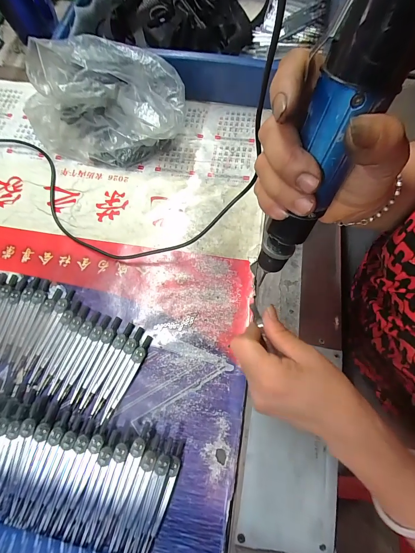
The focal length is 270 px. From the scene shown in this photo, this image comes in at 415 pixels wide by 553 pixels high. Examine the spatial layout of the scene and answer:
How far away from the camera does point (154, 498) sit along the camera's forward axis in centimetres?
27.9

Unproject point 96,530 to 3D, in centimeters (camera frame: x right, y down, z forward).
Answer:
(-11.2, 25.7, 27.4)

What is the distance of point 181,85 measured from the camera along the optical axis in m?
0.377

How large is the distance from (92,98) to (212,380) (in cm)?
42.3

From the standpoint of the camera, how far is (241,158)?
0.417 metres

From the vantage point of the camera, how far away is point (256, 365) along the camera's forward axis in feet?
0.719

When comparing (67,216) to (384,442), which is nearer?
(384,442)

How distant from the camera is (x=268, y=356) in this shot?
0.221 meters

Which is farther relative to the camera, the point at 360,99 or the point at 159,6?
the point at 159,6

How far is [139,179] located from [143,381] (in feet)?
0.951

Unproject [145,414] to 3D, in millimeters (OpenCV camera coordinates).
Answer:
(-71, 159, 312)

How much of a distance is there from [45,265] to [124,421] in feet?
0.756

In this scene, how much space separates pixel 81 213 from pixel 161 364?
0.245 metres

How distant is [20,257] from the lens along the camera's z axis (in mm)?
376

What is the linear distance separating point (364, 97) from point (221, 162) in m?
0.304

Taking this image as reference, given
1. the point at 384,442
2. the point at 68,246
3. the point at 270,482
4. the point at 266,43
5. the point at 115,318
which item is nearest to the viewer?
the point at 384,442

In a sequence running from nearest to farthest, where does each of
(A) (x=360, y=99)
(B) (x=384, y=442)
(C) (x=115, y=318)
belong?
(A) (x=360, y=99) → (B) (x=384, y=442) → (C) (x=115, y=318)

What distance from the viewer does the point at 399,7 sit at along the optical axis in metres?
0.110

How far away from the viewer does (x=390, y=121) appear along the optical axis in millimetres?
130

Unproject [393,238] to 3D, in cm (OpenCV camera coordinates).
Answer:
(17.8, -3.6, 25.9)

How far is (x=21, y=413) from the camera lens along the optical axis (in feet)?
0.997

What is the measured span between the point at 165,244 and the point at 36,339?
0.202 meters
